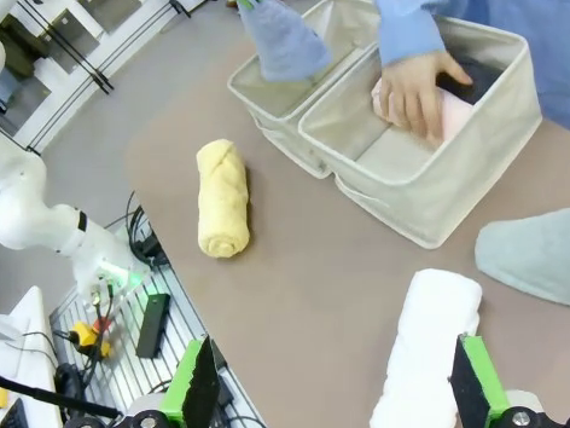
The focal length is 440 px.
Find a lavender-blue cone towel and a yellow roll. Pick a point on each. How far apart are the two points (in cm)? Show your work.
Lavender-blue cone towel: pixel (281, 39), depth: about 57.8 cm
Yellow roll: pixel (224, 200), depth: about 69.9 cm
Difference across the image: about 24.3 cm
Depth difference = 69.9 - 57.8 = 12.1 cm
Distance = sqrt(difference across the image^2 + depth difference^2) = sqrt(24.3^2 + 12.1^2) = 27.1 cm
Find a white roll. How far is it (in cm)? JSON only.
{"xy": [426, 366], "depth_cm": 43.4}
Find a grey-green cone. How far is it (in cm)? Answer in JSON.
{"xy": [568, 252], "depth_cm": 37.8}
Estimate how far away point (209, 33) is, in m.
3.409
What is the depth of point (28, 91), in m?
3.539
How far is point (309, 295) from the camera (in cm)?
62.5
